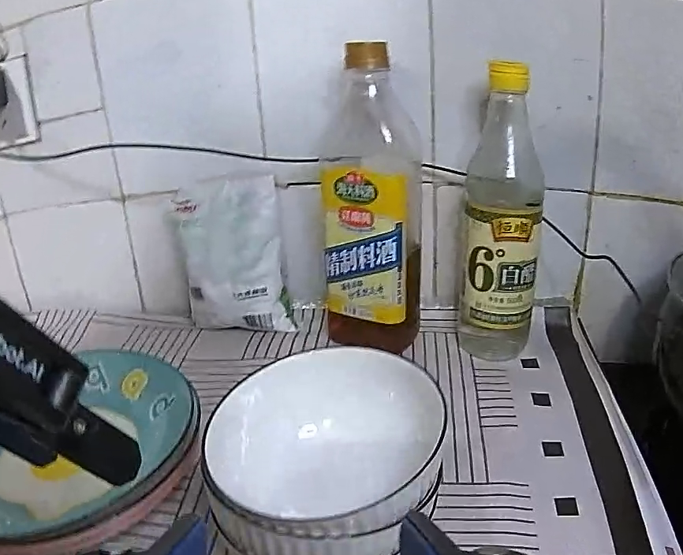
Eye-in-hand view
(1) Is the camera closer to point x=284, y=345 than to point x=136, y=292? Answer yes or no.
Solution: Yes.
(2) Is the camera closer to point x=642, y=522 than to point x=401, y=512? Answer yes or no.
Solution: No.
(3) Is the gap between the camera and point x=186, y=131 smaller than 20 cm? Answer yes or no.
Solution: No.
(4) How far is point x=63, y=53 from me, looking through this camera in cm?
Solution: 49.6
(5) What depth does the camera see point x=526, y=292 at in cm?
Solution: 47.0
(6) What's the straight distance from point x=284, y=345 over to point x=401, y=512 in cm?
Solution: 30.2
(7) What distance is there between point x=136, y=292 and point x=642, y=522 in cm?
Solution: 52.2
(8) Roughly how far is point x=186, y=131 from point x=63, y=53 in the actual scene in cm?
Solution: 15.1
